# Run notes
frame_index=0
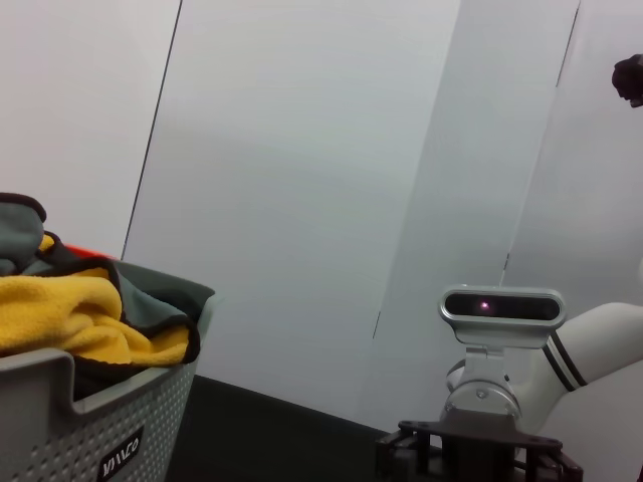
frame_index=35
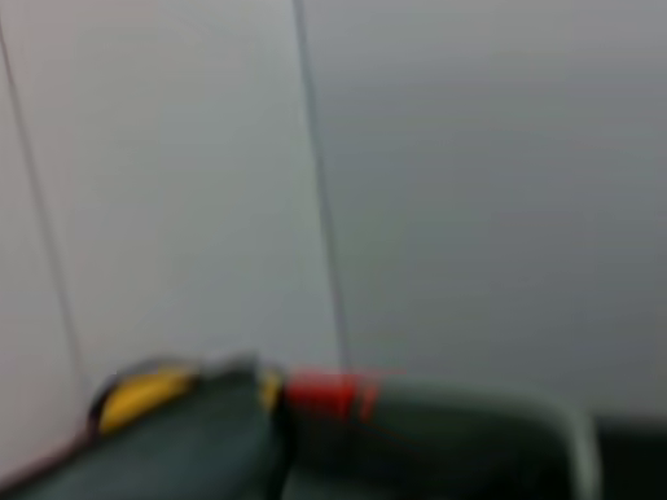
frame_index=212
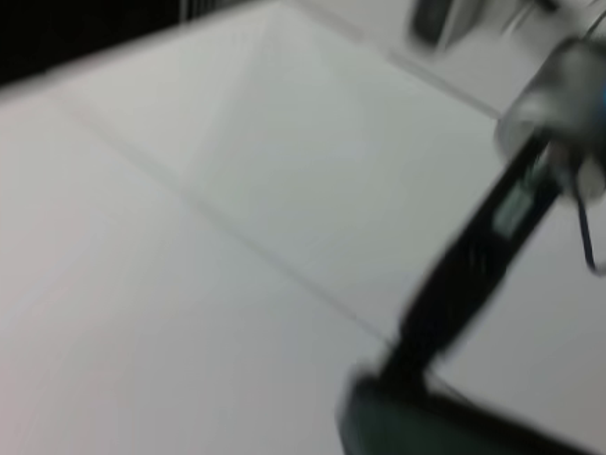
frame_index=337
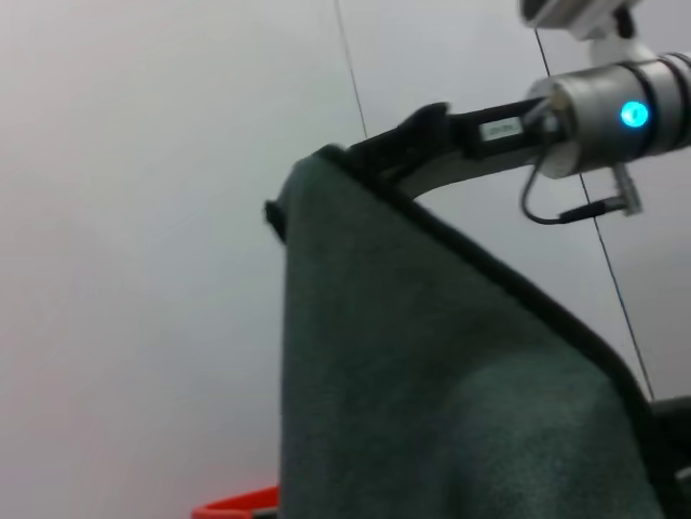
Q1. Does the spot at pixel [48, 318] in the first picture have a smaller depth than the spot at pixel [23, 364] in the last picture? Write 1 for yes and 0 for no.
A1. 1

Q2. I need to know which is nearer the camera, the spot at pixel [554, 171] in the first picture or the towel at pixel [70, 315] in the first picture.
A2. the towel at pixel [70, 315] in the first picture

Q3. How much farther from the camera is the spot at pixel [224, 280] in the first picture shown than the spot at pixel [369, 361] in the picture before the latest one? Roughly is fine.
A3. 12 cm

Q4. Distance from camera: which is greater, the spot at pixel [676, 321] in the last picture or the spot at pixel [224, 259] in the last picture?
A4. the spot at pixel [676, 321] in the last picture

